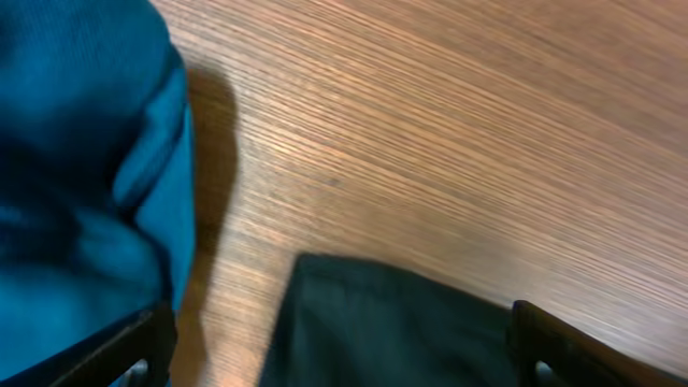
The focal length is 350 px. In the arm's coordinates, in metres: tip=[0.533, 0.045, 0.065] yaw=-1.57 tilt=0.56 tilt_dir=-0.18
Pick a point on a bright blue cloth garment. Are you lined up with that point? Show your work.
Bright blue cloth garment: at (97, 135)
Spot straight below the gripper: (325, 278)
Offset right in the picture ≈ -0.083 m
Offset up in the picture ≈ 0.056 m
Picture right, in the arm's axes = (cos(yaw), sin(yaw)) = (cos(-1.57), sin(-1.57)) = (0.001, -1.000)
Picture up, in the arm's axes = (-sin(yaw), cos(yaw)) = (1.000, 0.001)
Move = offset right × picture right + offset up × picture up = -0.083 × (0.001, -1.000) + 0.056 × (1.000, 0.001) = (0.056, 0.083) m
Target = tip + move = (0.533, 0.045) + (0.056, 0.083) = (0.589, 0.128) m
Distance to move = √(0.056² + 0.083²) = 0.100 m
Lined up (within 0.02 m)? 0.100 ≥ 0.02, so no
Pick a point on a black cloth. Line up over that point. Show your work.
Black cloth: at (378, 327)
Spot straight below the gripper: (325, 278)
Offset right in the picture ≈ 0.027 m
Offset up in the picture ≈ -0.023 m
Picture right, in the arm's axes = (cos(yaw), sin(yaw)) = (cos(-1.57), sin(-1.57)) = (0.001, -1.000)
Picture up, in the arm's axes = (-sin(yaw), cos(yaw)) = (1.000, 0.001)
Move = offset right × picture right + offset up × picture up = 0.027 × (0.001, -1.000) + (-0.023) × (1.000, 0.001) = (-0.023, -0.027) m
Target = tip + move = (0.533, 0.045) + (-0.023, -0.027) = (0.510, 0.018) m
Distance to move = √((-0.023)² + (-0.027)²) = 0.035 m
Lined up already (within 0.02 m)? 0.035 ≥ 0.02, so no
